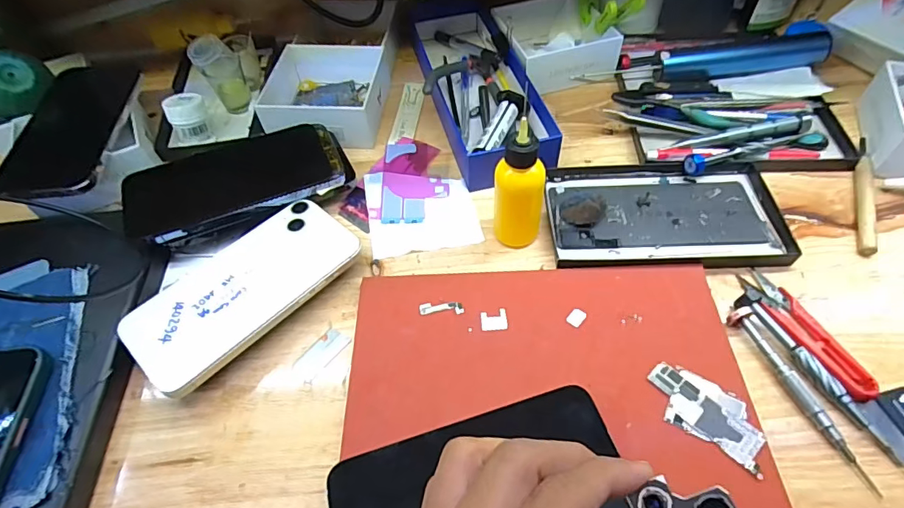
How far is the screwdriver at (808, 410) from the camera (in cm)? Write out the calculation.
Opposite edges: (729, 311), (882, 492)
Actual size across the line of sight ≈ 14.5 cm
Apparent size = √((882 − 729)² + (492 − 311)²) = 237 px
Focal length ≈ 490 px
Depth = focal length × actual size / apparent size = 490 × 14.5 / 237 = 30.0 cm
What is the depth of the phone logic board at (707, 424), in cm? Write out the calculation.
Opposite edges: (647, 375), (763, 447)
Actual size across the line of sight ≈ 8.2 cm
Apparent size = √((763 − 647)² + (447 − 375)²) = 137 px
Depth = focal length × actual size / apparent size = 490 × 8.2 / 137 = 29.3 cm
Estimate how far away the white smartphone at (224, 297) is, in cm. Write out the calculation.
Opposite edges: (140, 370), (333, 217)
Actual size across the line of sight ≈ 17.3 cm
Apparent size = √((333 − 140)² + (370 − 217)²) = 246 px
Depth = focal length × actual size / apparent size = 490 × 17.3 / 246 = 34.5 cm
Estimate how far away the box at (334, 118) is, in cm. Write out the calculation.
Opposite edges: (258, 97), (387, 97)
Actual size across the line of sight ≈ 12.7 cm
Apparent size = 387 − 258 = 129 px
Depth = focal length × actual size / apparent size = 490 × 12.7 / 129 = 48.2 cm
